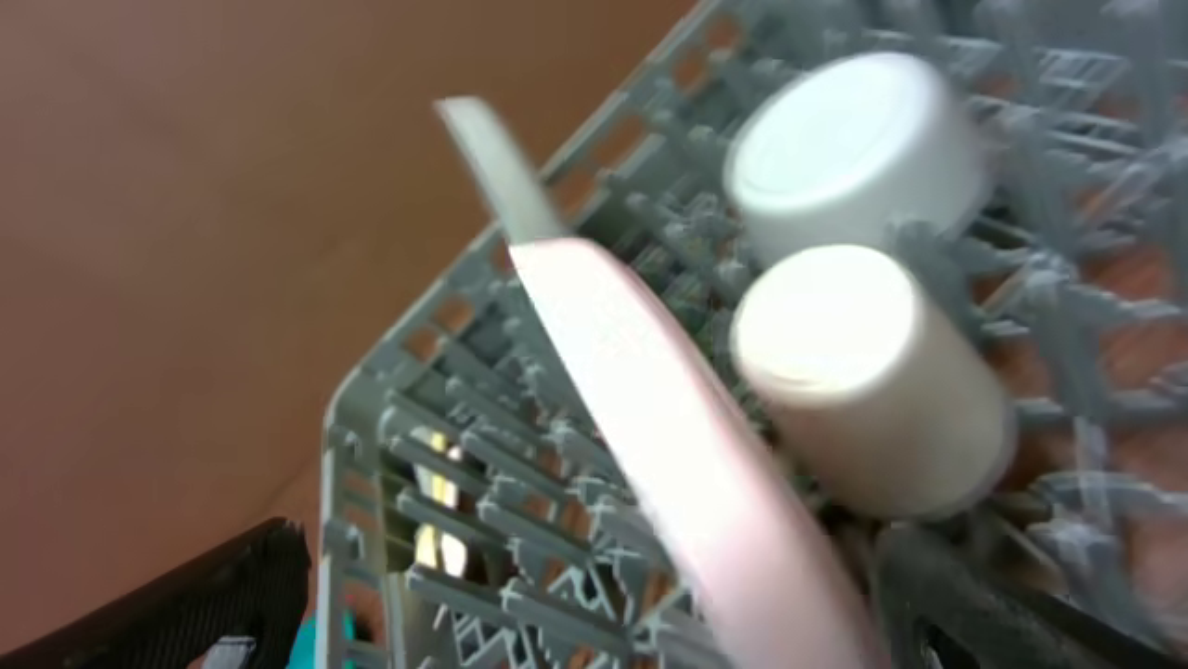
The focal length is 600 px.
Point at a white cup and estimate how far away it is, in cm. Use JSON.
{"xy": [873, 372], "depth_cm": 16.5}
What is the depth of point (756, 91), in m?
0.440
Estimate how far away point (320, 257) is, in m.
0.585
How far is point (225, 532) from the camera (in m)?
0.717
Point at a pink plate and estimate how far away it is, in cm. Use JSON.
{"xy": [632, 372], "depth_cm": 17.4}
